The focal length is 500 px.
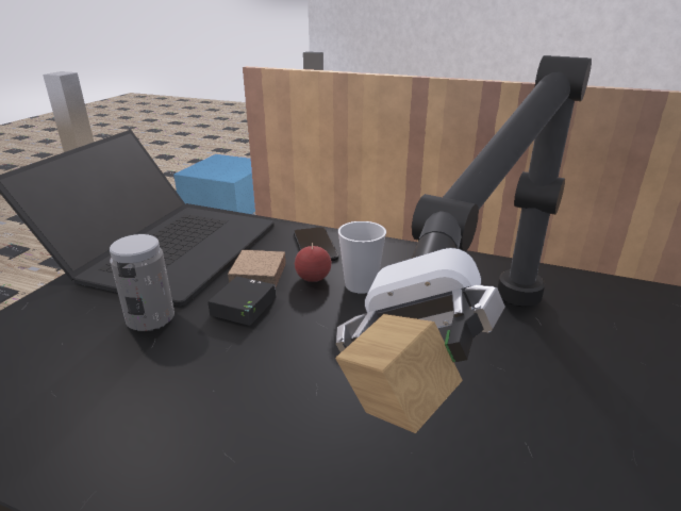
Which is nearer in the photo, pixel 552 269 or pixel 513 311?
pixel 513 311

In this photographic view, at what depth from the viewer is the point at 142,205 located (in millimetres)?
1056

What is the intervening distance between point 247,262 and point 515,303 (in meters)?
0.465

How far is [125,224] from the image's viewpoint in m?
1.005

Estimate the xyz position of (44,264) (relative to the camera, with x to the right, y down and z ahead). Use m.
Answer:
(-1.465, 0.045, 2.467)

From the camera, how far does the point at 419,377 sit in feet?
1.083

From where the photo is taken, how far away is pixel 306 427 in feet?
1.952

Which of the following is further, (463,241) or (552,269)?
(552,269)

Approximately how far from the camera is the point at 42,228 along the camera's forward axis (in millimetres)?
868

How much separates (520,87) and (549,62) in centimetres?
48.6

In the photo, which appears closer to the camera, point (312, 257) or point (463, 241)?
point (463, 241)

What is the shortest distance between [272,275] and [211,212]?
0.354m

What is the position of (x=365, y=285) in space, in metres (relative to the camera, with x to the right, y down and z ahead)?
(0.042, 0.051, 0.846)

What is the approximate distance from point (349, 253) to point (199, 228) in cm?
39.9

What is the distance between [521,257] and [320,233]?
1.365ft

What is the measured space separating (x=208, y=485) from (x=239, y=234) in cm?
58.4

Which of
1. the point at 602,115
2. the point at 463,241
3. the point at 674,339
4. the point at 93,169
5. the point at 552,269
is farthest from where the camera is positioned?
the point at 602,115

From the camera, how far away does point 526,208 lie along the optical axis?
0.759 metres

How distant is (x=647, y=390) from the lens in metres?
0.648

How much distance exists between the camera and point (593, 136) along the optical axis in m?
1.111

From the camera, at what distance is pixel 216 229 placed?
41.35 inches

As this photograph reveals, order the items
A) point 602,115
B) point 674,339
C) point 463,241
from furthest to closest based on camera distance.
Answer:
point 602,115
point 674,339
point 463,241

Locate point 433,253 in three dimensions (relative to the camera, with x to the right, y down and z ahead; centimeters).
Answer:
(8.2, -0.1, 43.9)
